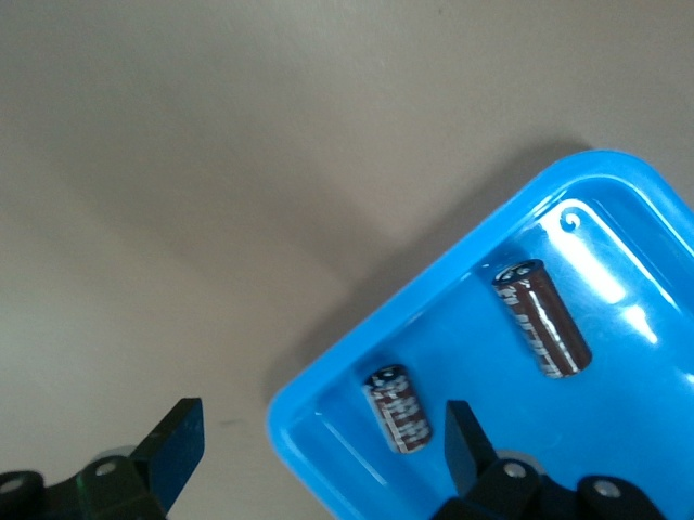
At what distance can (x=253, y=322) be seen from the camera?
0.933 ft

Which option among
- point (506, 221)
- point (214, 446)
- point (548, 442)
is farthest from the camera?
point (214, 446)

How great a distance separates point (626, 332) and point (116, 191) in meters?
0.331

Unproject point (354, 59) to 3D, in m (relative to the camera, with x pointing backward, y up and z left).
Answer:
(-0.236, 0.116, -0.002)

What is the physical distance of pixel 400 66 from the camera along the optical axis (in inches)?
9.18

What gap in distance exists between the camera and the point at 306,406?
0.860 ft

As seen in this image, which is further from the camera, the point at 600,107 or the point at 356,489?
the point at 356,489

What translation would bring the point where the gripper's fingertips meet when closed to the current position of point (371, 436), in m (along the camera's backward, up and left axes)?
(-0.121, -0.054, -0.025)

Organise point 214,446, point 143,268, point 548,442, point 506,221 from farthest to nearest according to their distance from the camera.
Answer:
1. point 214,446
2. point 143,268
3. point 548,442
4. point 506,221

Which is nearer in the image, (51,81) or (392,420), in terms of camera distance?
(392,420)

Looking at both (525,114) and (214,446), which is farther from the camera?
(214,446)

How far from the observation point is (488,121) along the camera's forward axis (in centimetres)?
23.2

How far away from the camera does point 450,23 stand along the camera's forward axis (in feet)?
0.735

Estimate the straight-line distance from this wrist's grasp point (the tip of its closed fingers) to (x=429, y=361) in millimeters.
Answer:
118

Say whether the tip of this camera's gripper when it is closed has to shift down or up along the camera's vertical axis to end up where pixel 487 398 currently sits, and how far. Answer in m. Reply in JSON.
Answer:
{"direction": "down", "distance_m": 0.022}

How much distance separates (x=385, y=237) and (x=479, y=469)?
161 mm

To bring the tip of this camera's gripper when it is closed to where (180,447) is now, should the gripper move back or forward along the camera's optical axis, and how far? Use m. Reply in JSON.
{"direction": "back", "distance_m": 0.032}

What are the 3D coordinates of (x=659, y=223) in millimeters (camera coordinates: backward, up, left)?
(-203, 20, -151)

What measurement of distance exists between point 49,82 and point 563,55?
12.29 inches

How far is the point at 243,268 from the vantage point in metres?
0.277

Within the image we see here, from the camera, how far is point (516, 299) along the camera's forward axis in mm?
223

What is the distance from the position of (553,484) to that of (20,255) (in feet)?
1.179

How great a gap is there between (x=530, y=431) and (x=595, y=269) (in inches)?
4.33

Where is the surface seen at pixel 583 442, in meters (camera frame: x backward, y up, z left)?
(-0.260, -0.111, -0.146)

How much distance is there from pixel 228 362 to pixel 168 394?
0.190 ft

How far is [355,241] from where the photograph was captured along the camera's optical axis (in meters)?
0.260

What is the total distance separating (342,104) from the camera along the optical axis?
0.243 m
